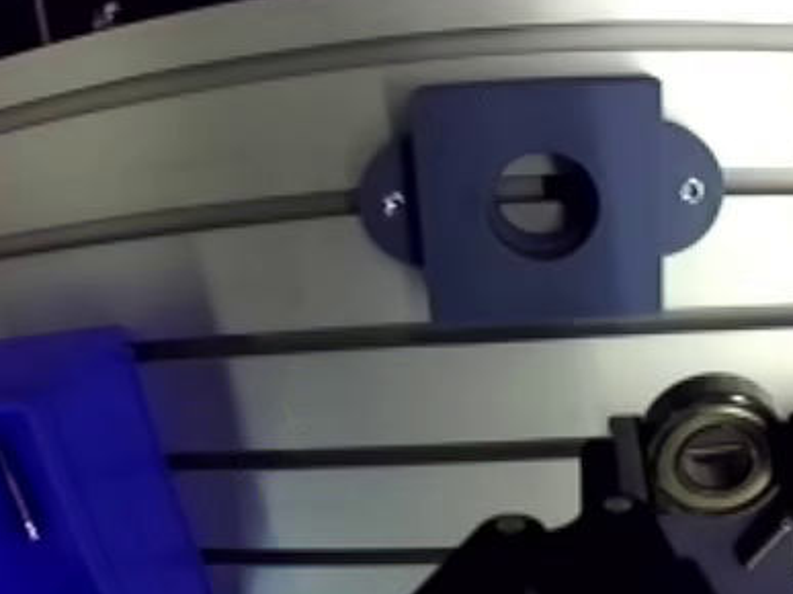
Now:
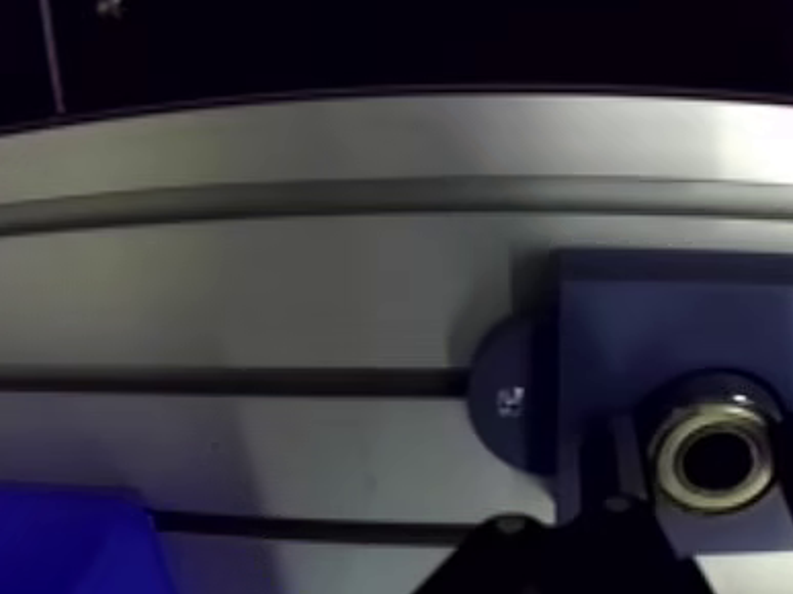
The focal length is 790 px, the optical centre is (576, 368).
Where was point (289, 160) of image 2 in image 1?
[226, 45]
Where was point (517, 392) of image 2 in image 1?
[395, 195]
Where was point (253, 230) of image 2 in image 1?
[202, 99]
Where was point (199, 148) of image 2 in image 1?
[163, 44]
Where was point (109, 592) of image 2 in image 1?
[91, 394]
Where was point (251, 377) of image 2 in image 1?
[205, 219]
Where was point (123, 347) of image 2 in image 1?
[110, 204]
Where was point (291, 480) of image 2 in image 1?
[237, 300]
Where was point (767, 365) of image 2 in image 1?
[573, 149]
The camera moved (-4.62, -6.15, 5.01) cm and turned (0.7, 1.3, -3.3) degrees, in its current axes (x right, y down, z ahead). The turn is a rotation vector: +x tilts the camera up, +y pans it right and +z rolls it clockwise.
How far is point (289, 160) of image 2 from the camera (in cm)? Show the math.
In image 1: (226, 45)
Lens distortion: too large to triangulate
Depth by eye ≈ 17.5 cm
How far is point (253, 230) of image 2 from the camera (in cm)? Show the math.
In image 1: (202, 99)
Lens distortion: too large to triangulate
Depth by eye ≈ 18.2 cm
